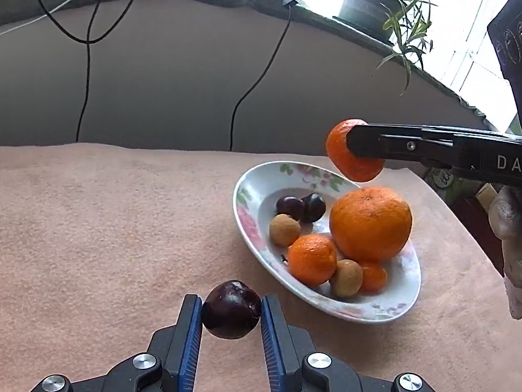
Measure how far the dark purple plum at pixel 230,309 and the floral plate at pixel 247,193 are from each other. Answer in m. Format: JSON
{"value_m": 0.151}

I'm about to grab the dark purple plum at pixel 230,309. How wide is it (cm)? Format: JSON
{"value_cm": 2.2}

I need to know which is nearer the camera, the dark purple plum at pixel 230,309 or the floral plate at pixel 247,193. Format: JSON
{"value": "dark purple plum"}

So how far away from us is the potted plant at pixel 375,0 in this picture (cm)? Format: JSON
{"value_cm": 41.5}

